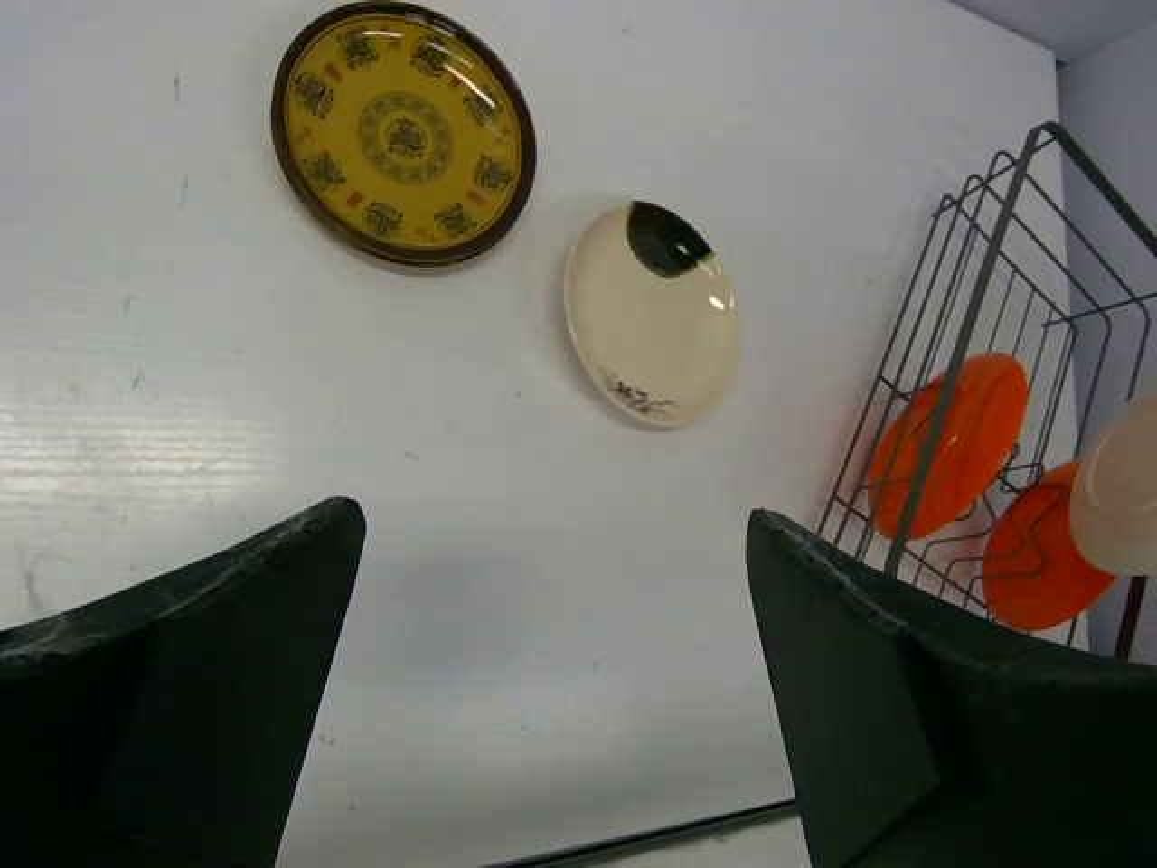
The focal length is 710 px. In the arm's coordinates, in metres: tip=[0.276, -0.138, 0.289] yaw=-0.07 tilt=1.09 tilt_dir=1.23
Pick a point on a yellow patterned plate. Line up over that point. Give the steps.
Yellow patterned plate: at (404, 132)
Going straight down, the gripper lands at: (339, 530)
Offset right in the picture ≈ 0.020 m
Offset up in the picture ≈ 0.232 m
Picture right, in the arm's axes = (cos(yaw), sin(yaw)) = (cos(-0.07), sin(-0.07)) = (0.998, -0.070)
Picture up, in the arm's axes = (-sin(yaw), cos(yaw)) = (0.070, 0.998)
Move = offset right × picture right + offset up × picture up = 0.020 × (0.998, -0.070) + 0.232 × (0.070, 0.998) = (0.036, 0.230) m
Goal = tip + move = (0.276, -0.138) + (0.036, 0.230) = (0.312, 0.092) m
Distance to move = √(0.036² + 0.230²) = 0.233 m
Already lined up (within 0.02 m)? 0.233 ≥ 0.02, so no
